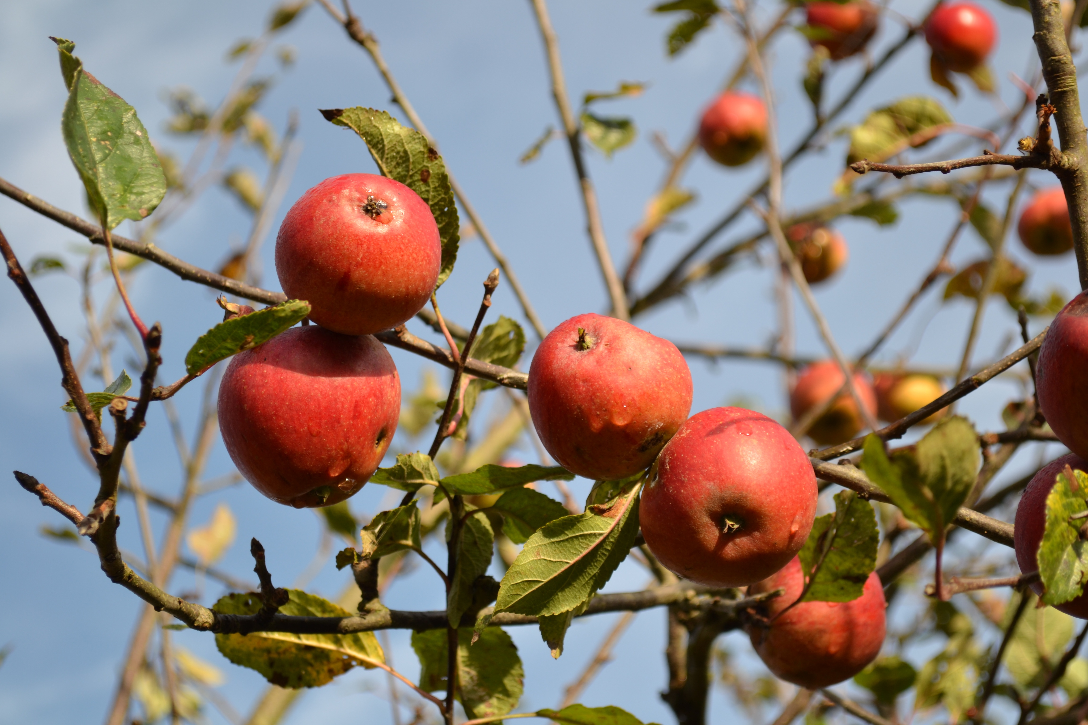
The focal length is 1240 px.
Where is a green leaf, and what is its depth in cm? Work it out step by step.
Pixel: (108, 147)
Edge pixels: (60, 38), (140, 219)
Size in pixels = sqrt((140 - 60)^2 + (219 - 38)^2) = 198 px
True size: about 7.0 cm
Depth = focal length * true size / size in pixels = 1240 * 7.0 / 198 = 43.8 cm
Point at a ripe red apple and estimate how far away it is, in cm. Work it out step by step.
Pixel: (310, 414)
Edge pixels: (238, 466), (388, 356)
Size in pixels = sqrt((388 - 238)^2 + (466 - 356)^2) = 186 px
True size: about 7.3 cm
Depth = focal length * true size / size in pixels = 1240 * 7.3 / 186 = 48.7 cm
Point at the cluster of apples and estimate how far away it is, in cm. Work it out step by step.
Pixel: (699, 487)
Edge pixels: (555, 330), (865, 663)
Size in pixels = sqrt((865 - 555)^2 + (663 - 330)^2) = 455 px
True size: about 17.5 cm
Depth = focal length * true size / size in pixels = 1240 * 17.5 / 455 = 47.7 cm
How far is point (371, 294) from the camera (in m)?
0.47
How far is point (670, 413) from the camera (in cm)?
48.3
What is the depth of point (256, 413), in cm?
47.3
